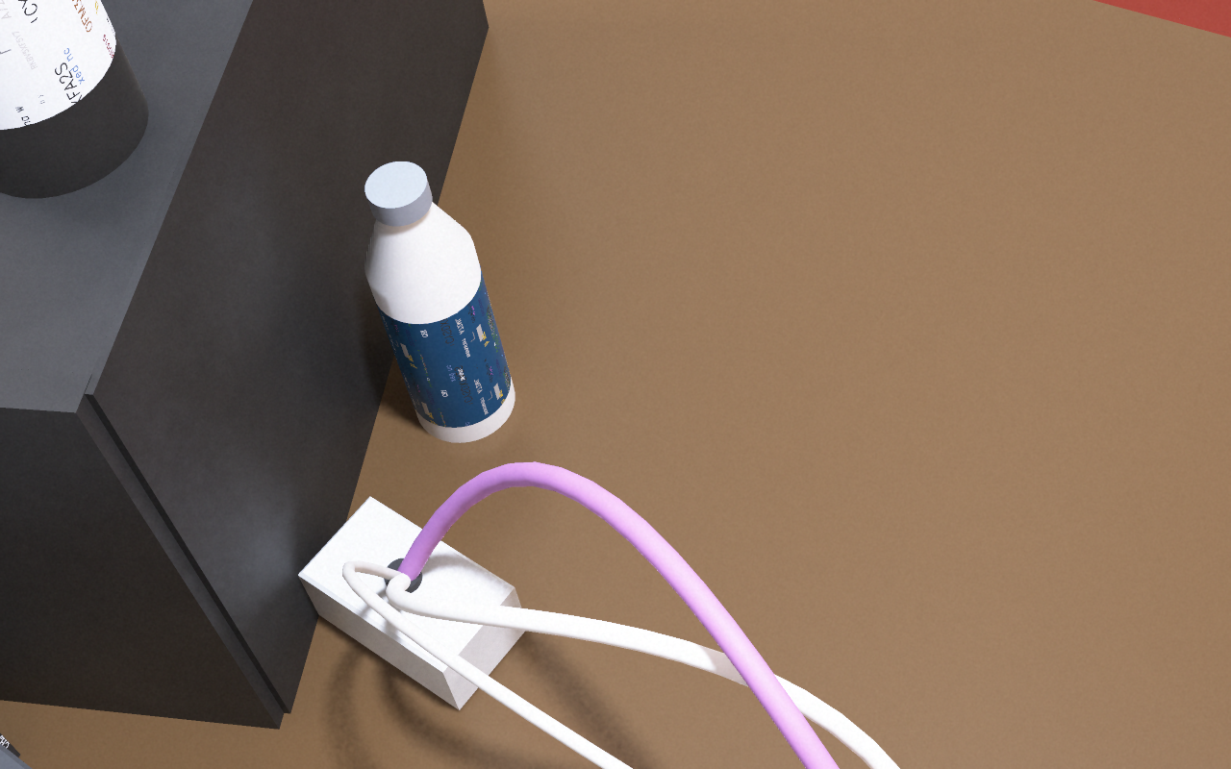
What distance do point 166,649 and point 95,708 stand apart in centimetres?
10.3

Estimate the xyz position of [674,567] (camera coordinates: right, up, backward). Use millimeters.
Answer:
(22, -69, -650)

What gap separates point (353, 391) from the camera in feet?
3.034

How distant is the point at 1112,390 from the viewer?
36.17 inches

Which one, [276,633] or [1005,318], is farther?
[1005,318]

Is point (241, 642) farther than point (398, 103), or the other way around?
point (398, 103)

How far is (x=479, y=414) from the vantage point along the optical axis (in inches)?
36.66

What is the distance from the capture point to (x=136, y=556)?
726 millimetres

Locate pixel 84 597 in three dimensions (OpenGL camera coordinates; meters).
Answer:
(-0.236, -0.095, -0.768)

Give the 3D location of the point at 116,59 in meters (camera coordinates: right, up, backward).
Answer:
(-0.200, 0.131, -0.694)

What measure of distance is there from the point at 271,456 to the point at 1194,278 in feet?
1.677

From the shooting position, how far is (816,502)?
0.899 meters

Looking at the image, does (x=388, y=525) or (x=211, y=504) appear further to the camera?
(x=388, y=525)

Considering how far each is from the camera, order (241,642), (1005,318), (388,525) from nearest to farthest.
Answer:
1. (241,642)
2. (388,525)
3. (1005,318)

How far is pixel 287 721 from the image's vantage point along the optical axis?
0.861 metres

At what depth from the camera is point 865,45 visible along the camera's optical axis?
109.2cm

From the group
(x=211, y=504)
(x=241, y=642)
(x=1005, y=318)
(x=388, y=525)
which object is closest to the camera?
(x=211, y=504)

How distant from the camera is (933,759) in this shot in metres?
0.810

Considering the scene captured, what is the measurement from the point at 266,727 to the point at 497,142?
0.403 meters

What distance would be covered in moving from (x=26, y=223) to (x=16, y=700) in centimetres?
30.0

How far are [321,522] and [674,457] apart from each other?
0.189 meters

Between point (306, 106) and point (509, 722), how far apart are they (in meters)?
0.315

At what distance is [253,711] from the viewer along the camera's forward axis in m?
0.845
